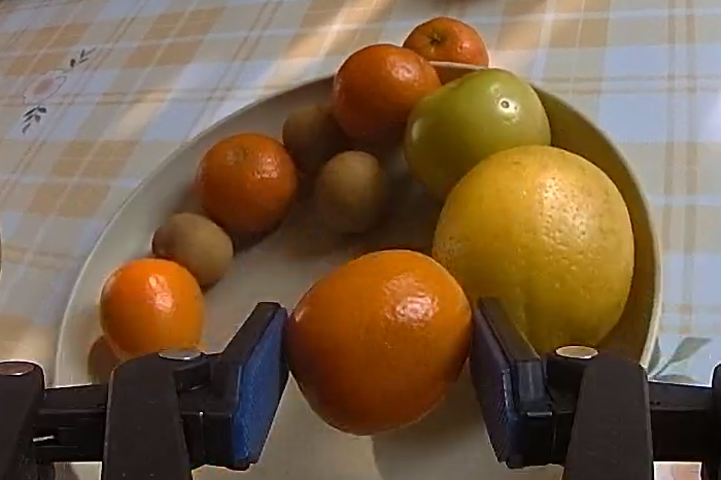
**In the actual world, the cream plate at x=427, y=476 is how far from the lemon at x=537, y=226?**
about 3.0 inches

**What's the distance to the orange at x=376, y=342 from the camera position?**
about 4.9 inches

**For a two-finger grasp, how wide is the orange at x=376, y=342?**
about 1.3 inches

